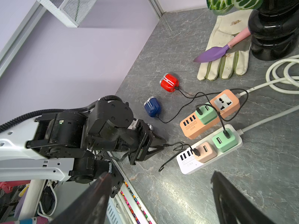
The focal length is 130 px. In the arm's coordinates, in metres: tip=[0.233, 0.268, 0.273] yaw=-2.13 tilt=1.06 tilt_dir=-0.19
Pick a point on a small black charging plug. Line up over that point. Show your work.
Small black charging plug: pixel (167, 145)
Where the gripper would land: (221, 181)
Error right in the picture ≈ -0.139 m
Error up in the picture ≈ 0.092 m
Picture right, in the arm's axes = (cos(yaw), sin(yaw)) = (cos(-2.13), sin(-2.13)) = (-0.531, -0.848)
Picture up, in the arm's axes = (-sin(yaw), cos(yaw)) = (0.848, -0.531)
Move = error right × picture right + error up × picture up = -0.139 × (-0.531, -0.848) + 0.092 × (0.848, -0.531) = (0.152, 0.069) m
Goal = tip + move = (0.233, 0.268) + (0.152, 0.069) = (0.385, 0.337) m
Distance to move = √(0.152² + 0.069²) = 0.167 m
Lined up already (within 0.02 m)? 0.167 ≥ 0.02, so no
